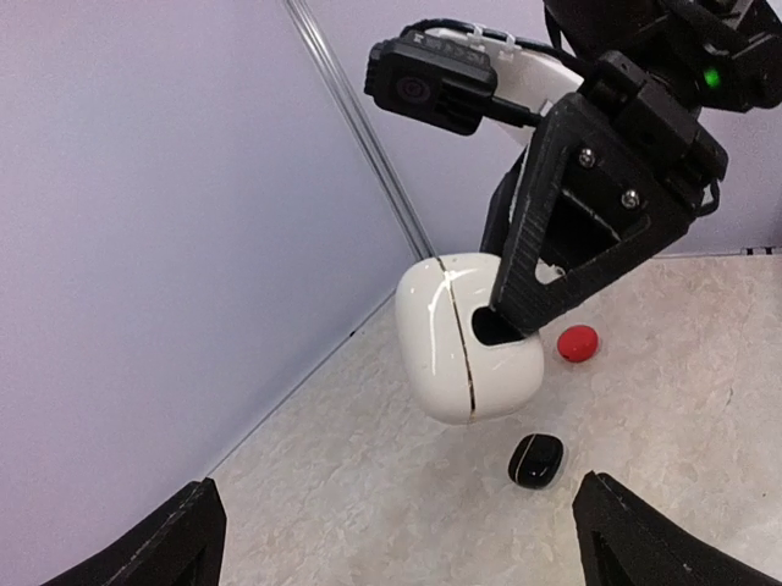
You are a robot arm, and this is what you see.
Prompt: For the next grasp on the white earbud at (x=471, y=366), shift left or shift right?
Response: Right.

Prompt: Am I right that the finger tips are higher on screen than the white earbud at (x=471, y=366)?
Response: No.

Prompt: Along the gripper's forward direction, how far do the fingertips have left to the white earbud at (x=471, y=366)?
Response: Around 1.5 inches.

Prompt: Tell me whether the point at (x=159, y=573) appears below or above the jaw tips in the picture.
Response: Below.

